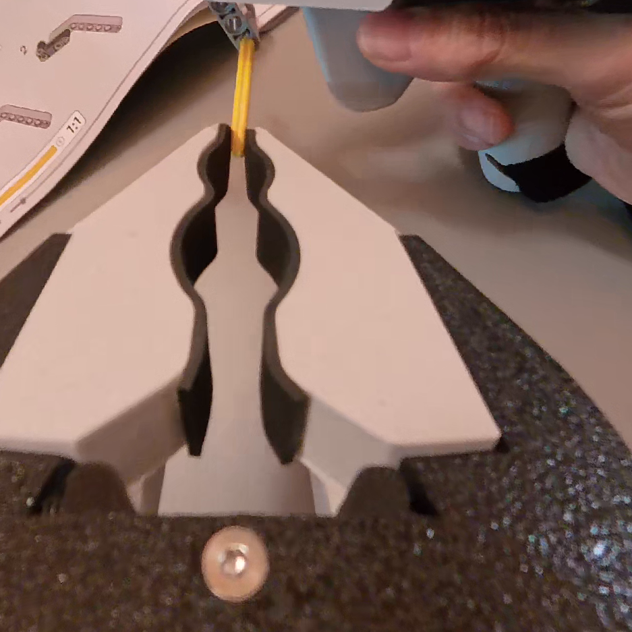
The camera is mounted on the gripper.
Prompt: distance from camera to the thin yellow plastic axle near (242, 97)?
a: 5.5 inches
b: 10.3 inches
Response: a

Prompt: Camera-to-tabletop near (573, 349) range?
a: 23.3 inches
b: 14.1 inches
c: 8.5 inches
Response: c

Prompt: Find the distance between the tabletop near (573, 349) and the thin yellow plastic axle near (242, 97).
a: 9.4 inches
b: 5.9 inches
Response: b

Prompt: What is the distance between the camera and the spot at (417, 208)?
a: 15.3 inches
b: 9.0 inches
c: 5.3 inches
Response: b

Prompt: The spot at (378, 587) and the spot at (130, 326): which of them is farther from the lens?
a: the spot at (378, 587)
b: the spot at (130, 326)
Response: b

Prompt: I'd like the distance from the camera to the spot at (554, 485).
a: 2.8 inches
b: 1.5 inches
c: 0.9 inches
Response: a

Prompt: Straight-line distance, the spot at (130, 326) to the spot at (417, 208)?
a: 3.5 inches
b: 6.8 inches
Response: b

